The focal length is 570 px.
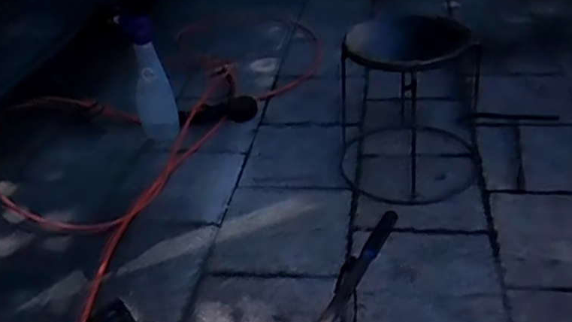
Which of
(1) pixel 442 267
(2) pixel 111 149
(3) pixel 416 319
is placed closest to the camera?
(3) pixel 416 319

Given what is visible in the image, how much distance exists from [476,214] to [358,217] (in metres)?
0.21

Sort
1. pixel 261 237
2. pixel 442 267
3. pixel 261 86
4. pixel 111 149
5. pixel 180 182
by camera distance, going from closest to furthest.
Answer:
pixel 442 267 → pixel 261 237 → pixel 180 182 → pixel 111 149 → pixel 261 86

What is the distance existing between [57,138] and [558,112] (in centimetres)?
112.2

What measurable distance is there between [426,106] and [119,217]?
680mm

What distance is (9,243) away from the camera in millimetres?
1071

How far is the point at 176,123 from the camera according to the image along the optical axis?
49.72 inches

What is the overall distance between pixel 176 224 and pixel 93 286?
0.20m

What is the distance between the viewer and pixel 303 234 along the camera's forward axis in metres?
1.02

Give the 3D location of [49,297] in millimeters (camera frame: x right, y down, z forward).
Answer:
(-398, 230, 966)

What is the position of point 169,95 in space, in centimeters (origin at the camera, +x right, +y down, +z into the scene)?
(-25.0, -14.1, 123.3)

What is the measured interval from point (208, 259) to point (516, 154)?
0.64 metres

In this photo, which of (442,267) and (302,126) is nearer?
(442,267)

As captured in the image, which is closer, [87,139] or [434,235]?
[434,235]

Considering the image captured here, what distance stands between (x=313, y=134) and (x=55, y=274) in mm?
604

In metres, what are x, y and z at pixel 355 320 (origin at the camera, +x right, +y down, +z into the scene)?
(0.104, 0.237, 0.841)

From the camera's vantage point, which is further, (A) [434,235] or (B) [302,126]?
(B) [302,126]

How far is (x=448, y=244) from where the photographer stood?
98.1cm

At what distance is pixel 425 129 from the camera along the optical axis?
1192 millimetres

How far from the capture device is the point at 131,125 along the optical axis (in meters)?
1.33

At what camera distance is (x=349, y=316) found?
2.767ft

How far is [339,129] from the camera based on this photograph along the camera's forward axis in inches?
50.26

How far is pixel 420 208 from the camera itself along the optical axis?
1.05 m
